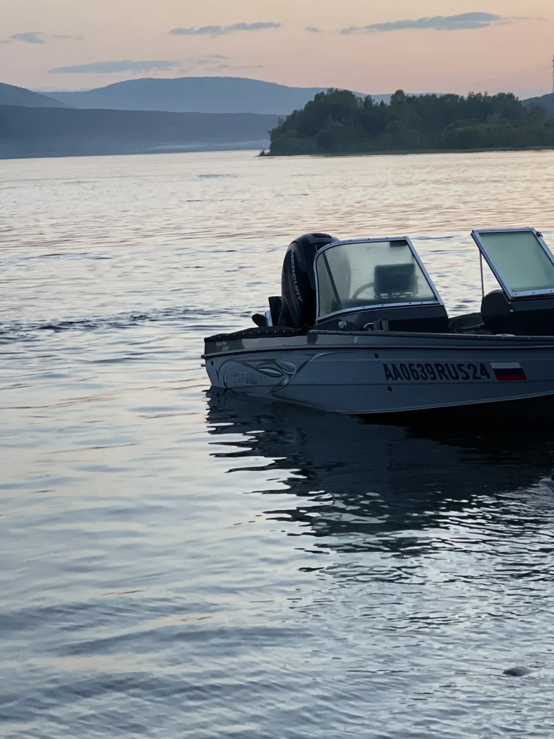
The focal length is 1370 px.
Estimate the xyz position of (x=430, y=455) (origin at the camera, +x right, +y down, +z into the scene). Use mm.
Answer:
(1771, 988, 15959)

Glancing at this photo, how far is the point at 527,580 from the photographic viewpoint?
1087 centimetres

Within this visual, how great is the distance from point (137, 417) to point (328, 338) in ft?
10.5

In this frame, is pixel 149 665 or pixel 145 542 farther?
pixel 145 542

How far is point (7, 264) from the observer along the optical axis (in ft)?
145

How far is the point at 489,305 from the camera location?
16.7m

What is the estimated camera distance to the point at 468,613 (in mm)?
10103

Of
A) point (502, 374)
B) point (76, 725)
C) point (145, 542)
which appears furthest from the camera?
point (502, 374)

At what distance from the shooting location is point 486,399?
16.3 metres

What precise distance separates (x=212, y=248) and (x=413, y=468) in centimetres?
3481

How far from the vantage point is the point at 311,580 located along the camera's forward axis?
11.2 meters

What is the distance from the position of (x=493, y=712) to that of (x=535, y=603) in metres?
2.18

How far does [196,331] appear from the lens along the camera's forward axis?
90.3ft

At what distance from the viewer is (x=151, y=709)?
8494mm

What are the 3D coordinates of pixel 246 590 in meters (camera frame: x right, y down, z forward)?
(-0.24, 1.73, 10.94)

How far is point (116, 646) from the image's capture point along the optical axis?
9.61 metres

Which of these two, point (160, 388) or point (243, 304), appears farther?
point (243, 304)

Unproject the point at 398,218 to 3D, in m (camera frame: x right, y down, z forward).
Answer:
(5.87, -7.29, 66.04)

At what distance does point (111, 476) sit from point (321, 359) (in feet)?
11.7

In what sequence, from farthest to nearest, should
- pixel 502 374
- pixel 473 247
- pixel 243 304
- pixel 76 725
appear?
pixel 473 247 > pixel 243 304 > pixel 502 374 > pixel 76 725

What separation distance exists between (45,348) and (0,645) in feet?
53.2

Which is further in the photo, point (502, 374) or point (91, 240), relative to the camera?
point (91, 240)

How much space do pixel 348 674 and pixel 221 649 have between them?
1.00m
